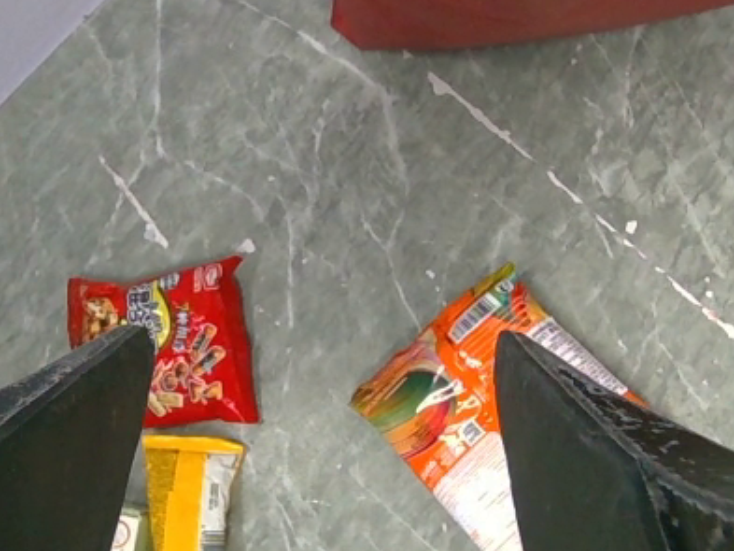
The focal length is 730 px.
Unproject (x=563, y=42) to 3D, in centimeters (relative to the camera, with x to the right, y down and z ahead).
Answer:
(13.3, -15.9, 49.6)

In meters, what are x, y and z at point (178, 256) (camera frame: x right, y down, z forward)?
(-0.140, -0.014, 0.539)

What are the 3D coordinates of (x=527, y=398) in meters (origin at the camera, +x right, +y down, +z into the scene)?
(0.026, 0.020, 0.121)

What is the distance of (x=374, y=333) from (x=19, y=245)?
0.307 metres

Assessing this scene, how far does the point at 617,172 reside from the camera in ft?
1.533

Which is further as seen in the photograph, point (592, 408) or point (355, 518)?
point (355, 518)

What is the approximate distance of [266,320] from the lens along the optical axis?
0.509 m

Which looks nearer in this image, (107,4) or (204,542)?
(204,542)

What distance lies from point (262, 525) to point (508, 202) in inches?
10.44

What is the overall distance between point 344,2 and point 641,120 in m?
0.204

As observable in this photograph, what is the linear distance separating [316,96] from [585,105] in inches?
7.53

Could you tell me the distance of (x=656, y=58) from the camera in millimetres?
478

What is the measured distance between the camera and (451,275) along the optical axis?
48.1cm

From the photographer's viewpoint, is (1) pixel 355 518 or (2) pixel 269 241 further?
(2) pixel 269 241

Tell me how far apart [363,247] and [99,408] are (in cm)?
38.6

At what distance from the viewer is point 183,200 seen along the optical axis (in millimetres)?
549

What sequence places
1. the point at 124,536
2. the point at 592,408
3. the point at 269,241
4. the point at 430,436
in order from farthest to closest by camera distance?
the point at 269,241
the point at 124,536
the point at 430,436
the point at 592,408

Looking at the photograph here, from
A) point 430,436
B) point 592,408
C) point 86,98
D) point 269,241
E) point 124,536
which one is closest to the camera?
point 592,408

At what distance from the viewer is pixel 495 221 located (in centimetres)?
48.1

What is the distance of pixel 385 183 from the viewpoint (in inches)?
20.01

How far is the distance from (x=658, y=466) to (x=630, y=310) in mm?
389

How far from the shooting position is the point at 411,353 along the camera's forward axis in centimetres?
45.6

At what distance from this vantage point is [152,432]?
506 mm
